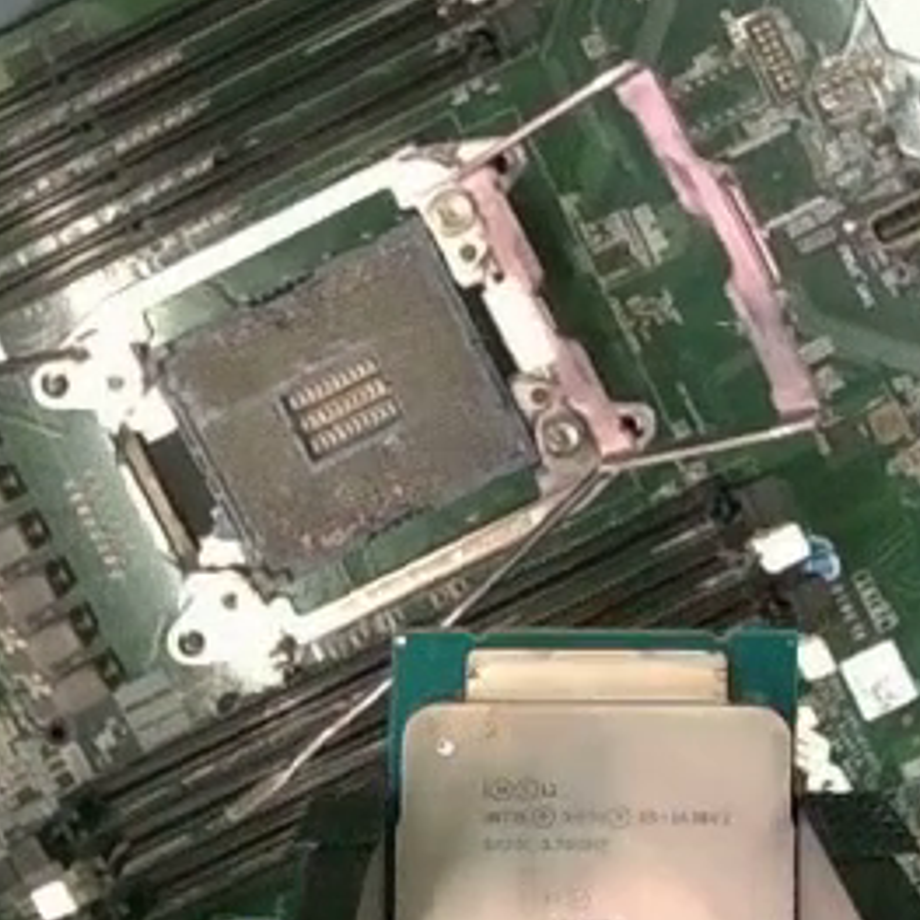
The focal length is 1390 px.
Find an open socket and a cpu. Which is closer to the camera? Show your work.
Open socket: at (341, 414), depth ≈ 26.3 cm
Cpu: at (585, 907), depth ≈ 14.5 cm
Compare the depths: 14.5 < 26.3
Closer to the camera: cpu
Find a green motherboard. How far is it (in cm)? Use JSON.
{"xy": [865, 372], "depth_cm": 26.6}
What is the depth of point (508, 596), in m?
0.27
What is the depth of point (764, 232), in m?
0.27
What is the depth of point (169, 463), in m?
0.27
